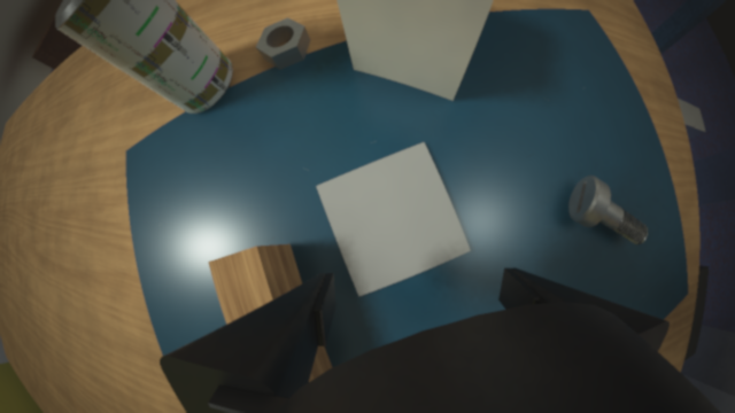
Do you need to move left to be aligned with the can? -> Yep
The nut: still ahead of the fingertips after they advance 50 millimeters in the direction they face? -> Yep
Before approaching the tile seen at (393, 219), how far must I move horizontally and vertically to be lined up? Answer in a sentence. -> Move 7 millimeters left and 10 millimeters up to align with the tile seen at (393, 219).
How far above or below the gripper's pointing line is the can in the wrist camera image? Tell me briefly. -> 112 millimeters up in the wrist view.
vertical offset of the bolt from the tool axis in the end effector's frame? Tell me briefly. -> 25 millimeters up in the wrist view.
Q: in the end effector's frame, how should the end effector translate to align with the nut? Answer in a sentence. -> Shift 86 millimeters left and 136 millimeters up.
